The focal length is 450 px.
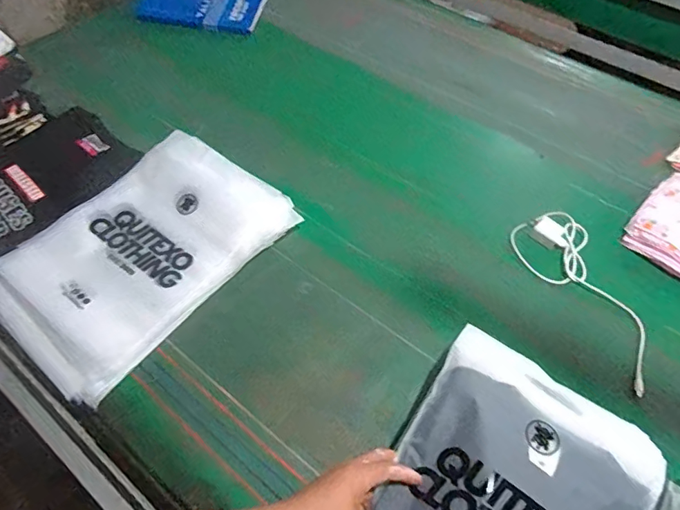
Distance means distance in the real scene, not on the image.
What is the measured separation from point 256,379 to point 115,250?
0.316m

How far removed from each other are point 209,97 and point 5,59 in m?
0.419

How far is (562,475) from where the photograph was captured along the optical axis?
0.473 metres

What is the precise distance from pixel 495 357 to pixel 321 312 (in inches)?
9.93

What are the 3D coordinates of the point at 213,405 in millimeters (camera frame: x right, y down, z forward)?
(-170, 202, 608)

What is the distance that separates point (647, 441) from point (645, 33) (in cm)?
160.9

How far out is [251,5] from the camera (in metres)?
1.201

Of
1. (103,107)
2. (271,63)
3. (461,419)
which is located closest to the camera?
(461,419)

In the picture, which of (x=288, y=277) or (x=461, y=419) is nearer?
(x=461, y=419)

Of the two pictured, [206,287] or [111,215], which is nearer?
[206,287]

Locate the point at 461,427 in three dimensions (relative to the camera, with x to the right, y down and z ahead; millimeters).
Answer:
(134, 189, 499)

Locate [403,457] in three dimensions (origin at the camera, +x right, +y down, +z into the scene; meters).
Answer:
(0.070, 0.222, 0.496)

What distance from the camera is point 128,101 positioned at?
102.3 cm

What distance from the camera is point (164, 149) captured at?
80.6 cm

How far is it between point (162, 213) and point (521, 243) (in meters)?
0.608

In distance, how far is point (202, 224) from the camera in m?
0.744

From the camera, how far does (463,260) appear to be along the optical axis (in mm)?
768

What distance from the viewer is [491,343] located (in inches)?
22.91

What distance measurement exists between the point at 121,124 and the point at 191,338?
1.907ft

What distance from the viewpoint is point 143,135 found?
101.2 cm

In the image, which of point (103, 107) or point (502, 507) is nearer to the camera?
point (502, 507)

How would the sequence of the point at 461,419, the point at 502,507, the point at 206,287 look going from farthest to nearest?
the point at 206,287
the point at 461,419
the point at 502,507

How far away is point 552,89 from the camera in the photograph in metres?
1.094
